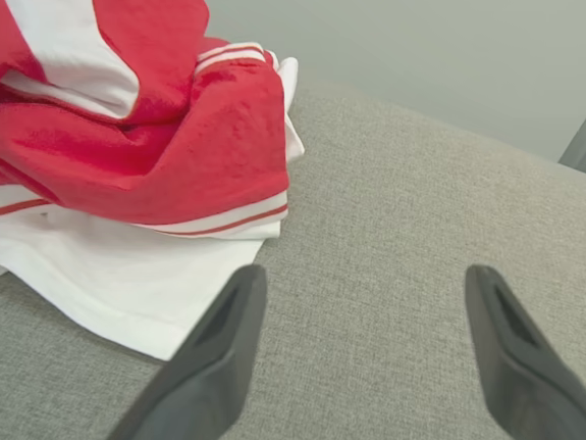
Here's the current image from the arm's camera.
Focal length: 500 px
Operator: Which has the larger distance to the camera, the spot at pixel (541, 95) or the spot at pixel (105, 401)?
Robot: The spot at pixel (541, 95).
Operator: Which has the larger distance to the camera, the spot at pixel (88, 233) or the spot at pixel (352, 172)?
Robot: The spot at pixel (352, 172).
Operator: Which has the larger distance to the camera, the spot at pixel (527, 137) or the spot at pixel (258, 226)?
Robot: The spot at pixel (527, 137).
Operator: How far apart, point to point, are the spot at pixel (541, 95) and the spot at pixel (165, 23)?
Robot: 64.0 centimeters.
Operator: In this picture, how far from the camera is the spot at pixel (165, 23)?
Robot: 26.4 centimeters.
